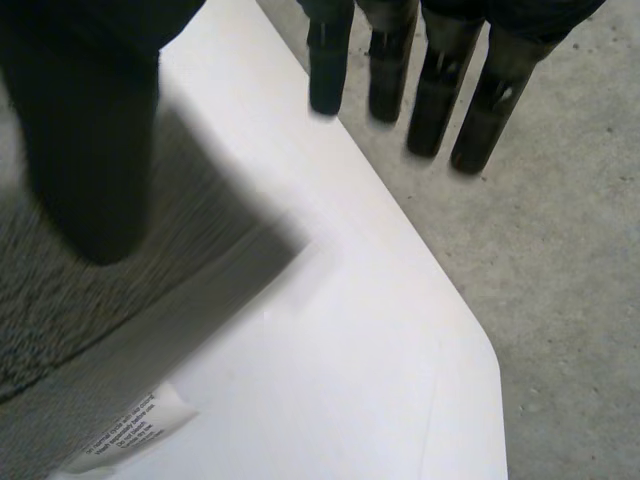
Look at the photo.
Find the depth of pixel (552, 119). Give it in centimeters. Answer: about 45.4 cm
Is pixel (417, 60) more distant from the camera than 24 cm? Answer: yep
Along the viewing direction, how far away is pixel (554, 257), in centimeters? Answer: about 49.9 cm
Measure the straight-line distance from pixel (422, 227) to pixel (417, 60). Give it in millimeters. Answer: about 216 mm
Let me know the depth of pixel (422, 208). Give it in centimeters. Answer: about 54.1 cm
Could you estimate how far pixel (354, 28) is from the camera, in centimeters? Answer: about 50.1 cm
